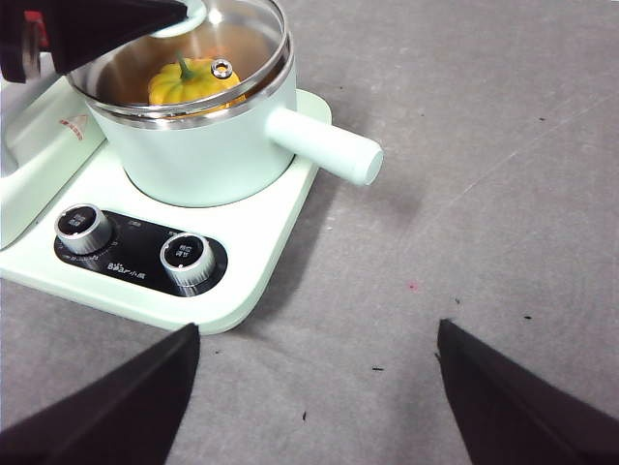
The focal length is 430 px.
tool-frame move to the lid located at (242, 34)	left: 6.3 centimeters, up: 9.3 centimeters, forward: 29.7 centimeters
